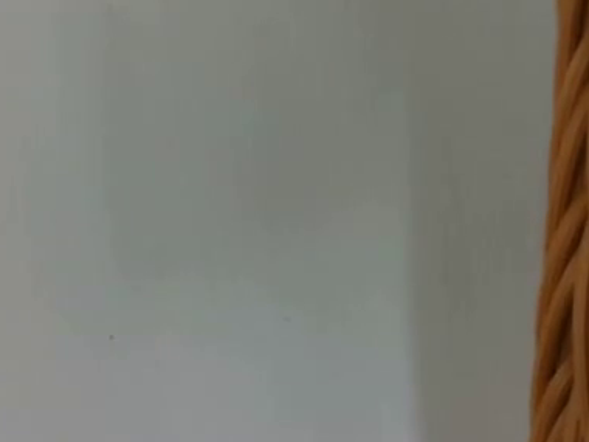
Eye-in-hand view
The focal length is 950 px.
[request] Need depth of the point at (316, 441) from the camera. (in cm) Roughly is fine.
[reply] 26 centimeters
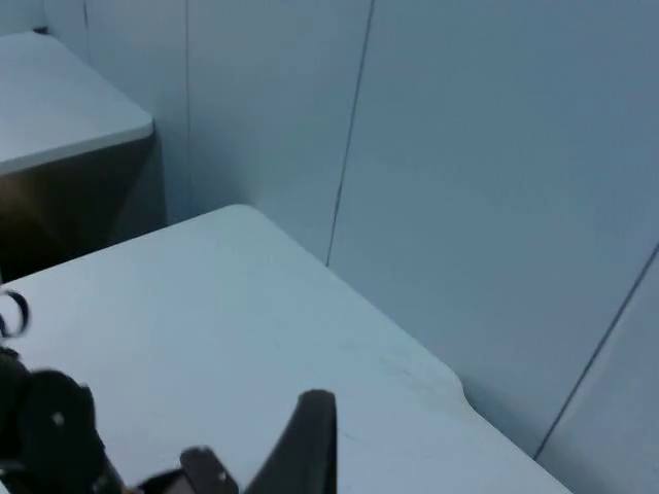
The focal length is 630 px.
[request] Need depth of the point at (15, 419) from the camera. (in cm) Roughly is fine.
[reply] 34 centimeters
